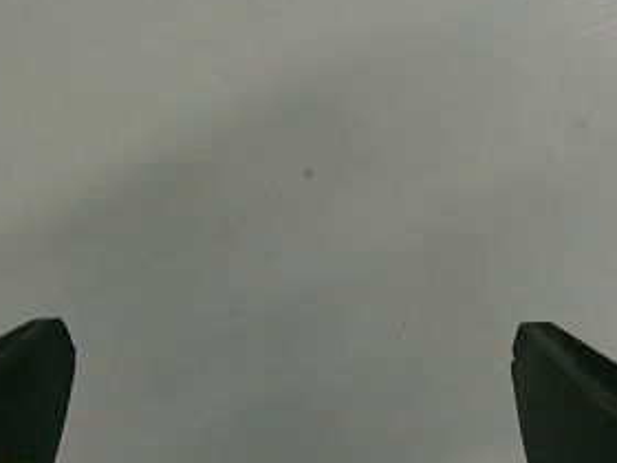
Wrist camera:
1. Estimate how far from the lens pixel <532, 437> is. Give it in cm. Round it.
14 cm
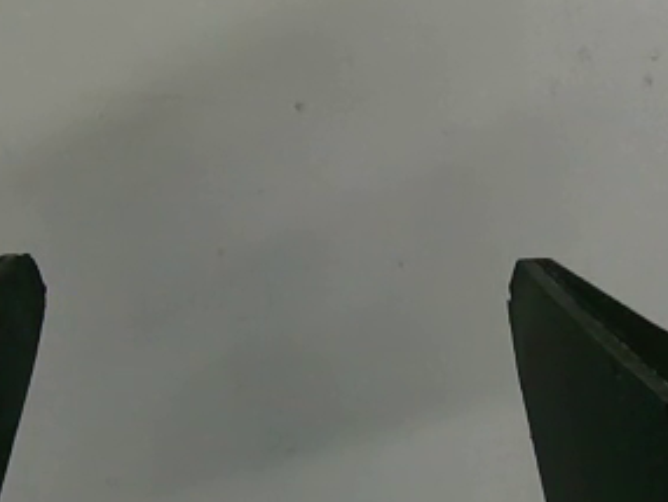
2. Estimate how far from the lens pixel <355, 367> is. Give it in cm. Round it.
30 cm
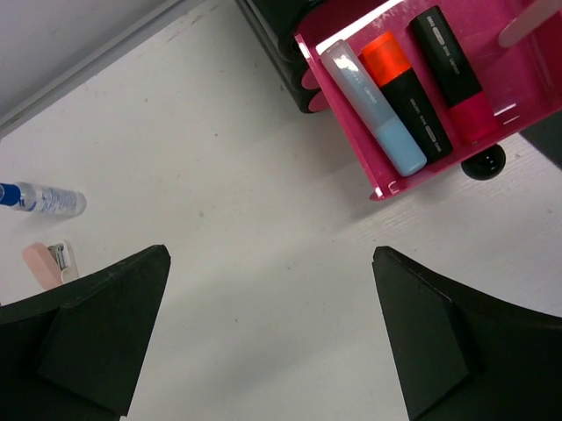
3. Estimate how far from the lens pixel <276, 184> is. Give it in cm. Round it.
40 cm
